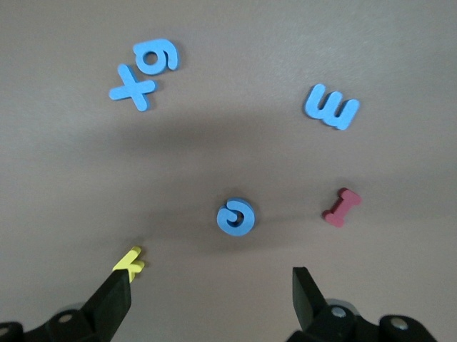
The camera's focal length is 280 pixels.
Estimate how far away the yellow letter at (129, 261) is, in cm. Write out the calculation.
Actual span ≈ 2.2 cm
Endpoints: (123, 256), (140, 272)
Span in the image = sqrt((140 - 123)^2 + (272 - 256)^2) = 23 px
Distance = focal length * actual span / span in the image = 280 * 2.2 / 23 = 26.8 cm
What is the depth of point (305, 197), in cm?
23.6
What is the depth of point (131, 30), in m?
0.213
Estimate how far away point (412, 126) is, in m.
0.214
